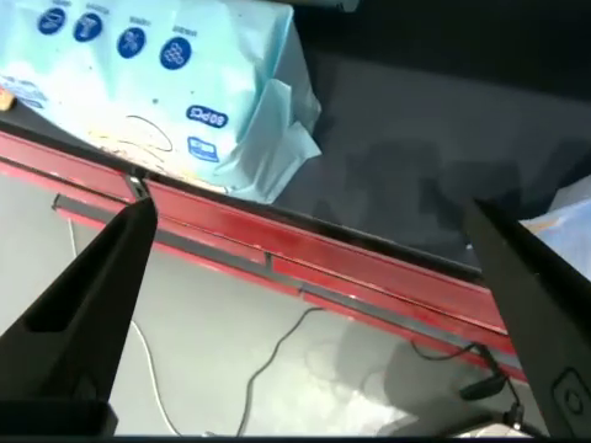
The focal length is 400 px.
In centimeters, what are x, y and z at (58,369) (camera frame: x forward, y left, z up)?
(7.3, 4.4, -2.8)

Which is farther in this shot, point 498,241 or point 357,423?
point 357,423

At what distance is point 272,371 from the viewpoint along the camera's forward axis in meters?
1.174

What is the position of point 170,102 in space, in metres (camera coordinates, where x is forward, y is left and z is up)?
(0.230, 0.072, 0.068)

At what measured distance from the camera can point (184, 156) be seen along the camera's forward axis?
241mm

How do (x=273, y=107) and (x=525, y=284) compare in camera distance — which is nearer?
(x=525, y=284)

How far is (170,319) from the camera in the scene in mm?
1237

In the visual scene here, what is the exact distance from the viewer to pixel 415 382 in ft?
3.612

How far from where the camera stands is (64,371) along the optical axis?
7.6 centimetres

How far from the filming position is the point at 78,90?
246 mm

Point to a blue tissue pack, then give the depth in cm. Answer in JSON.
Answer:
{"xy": [155, 86], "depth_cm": 23.3}

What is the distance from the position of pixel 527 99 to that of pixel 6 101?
0.441m

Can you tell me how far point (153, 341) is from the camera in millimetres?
1238

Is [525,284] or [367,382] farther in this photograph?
[367,382]

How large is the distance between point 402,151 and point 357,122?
4.1 centimetres

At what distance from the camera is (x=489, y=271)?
113 mm

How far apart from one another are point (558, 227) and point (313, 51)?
0.739 ft

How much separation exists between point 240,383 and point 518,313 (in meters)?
1.181
